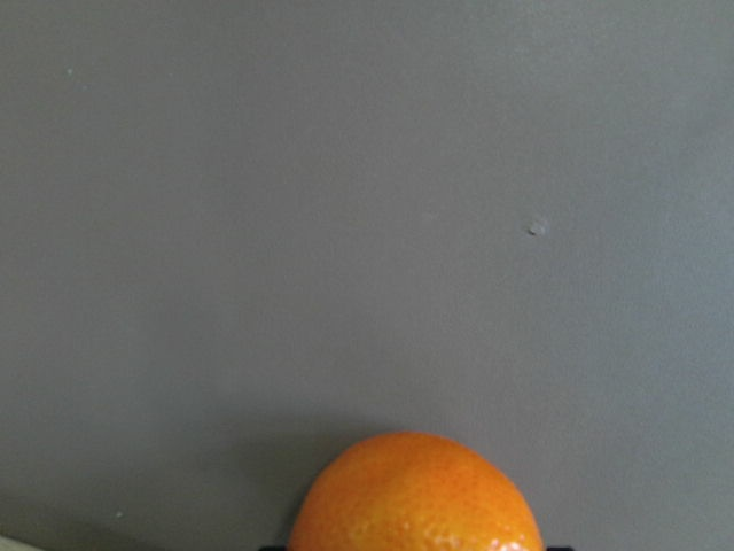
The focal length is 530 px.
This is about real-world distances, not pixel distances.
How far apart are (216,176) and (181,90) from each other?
30 millimetres

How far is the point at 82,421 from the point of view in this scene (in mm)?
177

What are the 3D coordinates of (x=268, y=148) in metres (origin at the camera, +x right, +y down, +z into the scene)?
(-0.033, -0.041, 0.174)

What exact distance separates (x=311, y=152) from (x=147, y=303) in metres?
0.074

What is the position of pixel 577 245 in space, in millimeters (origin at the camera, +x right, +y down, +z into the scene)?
(69, -9, 174)

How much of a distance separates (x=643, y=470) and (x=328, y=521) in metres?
0.110

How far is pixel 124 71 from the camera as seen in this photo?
0.173 m

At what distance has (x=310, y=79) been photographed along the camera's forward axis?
0.568 feet

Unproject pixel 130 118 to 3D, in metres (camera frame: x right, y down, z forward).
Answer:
(-0.078, -0.051, 0.174)

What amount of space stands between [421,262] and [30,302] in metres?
0.130

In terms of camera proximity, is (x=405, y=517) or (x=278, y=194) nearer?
(x=405, y=517)

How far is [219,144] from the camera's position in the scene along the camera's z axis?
0.174 m

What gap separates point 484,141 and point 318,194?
57mm

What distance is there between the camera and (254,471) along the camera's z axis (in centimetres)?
17.7

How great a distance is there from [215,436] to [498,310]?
103mm

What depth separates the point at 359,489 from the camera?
13.6 cm

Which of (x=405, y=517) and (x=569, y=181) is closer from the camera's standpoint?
(x=405, y=517)

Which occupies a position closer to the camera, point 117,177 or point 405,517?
point 405,517

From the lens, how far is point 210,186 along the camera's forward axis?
0.174 meters

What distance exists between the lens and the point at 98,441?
0.177 metres

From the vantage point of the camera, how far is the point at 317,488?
0.482 ft
